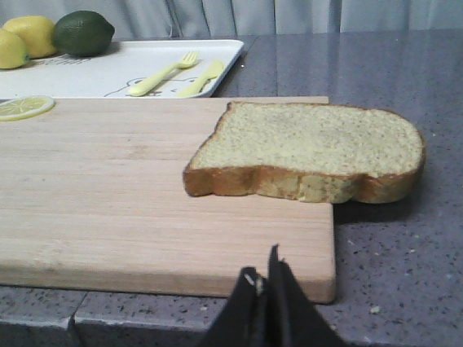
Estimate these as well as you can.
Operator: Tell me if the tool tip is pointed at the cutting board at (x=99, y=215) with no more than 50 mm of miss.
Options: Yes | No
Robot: No
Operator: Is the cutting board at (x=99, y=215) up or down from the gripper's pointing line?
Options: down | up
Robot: down
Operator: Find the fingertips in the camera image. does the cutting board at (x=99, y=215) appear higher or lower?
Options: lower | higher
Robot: higher
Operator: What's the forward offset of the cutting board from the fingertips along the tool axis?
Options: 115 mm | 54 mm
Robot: 115 mm
